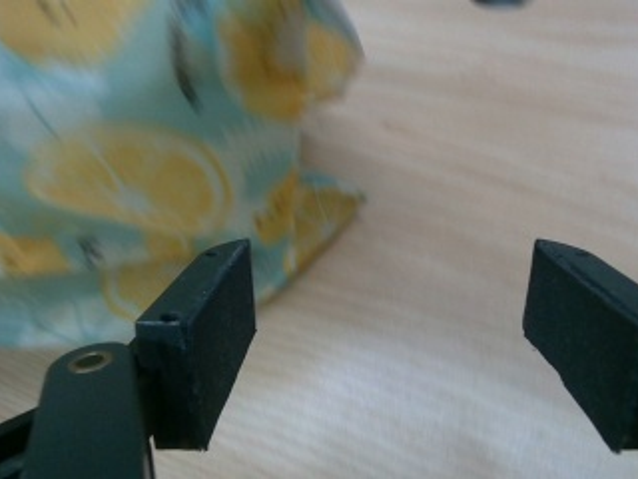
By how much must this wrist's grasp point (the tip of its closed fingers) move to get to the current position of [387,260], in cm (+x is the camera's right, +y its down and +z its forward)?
(1.4, 0.3, 8.5)

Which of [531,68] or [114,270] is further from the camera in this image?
[531,68]

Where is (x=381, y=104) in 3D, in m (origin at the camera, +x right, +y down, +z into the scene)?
(0.038, -0.080, 0.254)

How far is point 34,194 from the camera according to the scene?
13.9 centimetres

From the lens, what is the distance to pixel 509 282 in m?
0.18

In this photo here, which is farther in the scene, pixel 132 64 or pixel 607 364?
pixel 132 64

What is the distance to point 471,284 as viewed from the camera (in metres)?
0.18

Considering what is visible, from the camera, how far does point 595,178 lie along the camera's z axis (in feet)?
0.66

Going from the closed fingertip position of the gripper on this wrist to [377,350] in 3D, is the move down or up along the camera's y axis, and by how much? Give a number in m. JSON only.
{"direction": "down", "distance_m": 0.039}

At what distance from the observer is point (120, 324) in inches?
6.76

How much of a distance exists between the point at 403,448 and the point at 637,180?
0.549 ft

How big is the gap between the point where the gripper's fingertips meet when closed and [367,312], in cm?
7.7

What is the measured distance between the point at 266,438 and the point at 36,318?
0.317 ft

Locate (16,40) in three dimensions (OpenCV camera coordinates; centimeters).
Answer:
(-8.2, -5.4, 12.5)

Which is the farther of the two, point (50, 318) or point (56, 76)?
point (50, 318)

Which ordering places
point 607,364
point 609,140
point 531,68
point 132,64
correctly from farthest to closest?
point 531,68
point 609,140
point 132,64
point 607,364

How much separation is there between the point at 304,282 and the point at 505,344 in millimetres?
89

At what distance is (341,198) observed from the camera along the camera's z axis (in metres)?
0.20

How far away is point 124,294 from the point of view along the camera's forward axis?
0.551 feet

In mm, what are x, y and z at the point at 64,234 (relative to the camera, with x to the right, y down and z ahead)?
(-83, -2, 149)

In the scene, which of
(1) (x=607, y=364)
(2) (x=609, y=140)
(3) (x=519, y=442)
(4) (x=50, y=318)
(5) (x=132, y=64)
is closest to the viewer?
(1) (x=607, y=364)

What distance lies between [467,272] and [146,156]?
0.13 m

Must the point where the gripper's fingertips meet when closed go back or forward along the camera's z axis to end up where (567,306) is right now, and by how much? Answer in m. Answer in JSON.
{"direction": "back", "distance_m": 0.030}

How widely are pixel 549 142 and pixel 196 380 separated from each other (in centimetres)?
21.7

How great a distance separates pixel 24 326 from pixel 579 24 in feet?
1.13

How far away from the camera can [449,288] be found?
18.4cm

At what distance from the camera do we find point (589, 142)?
214 millimetres
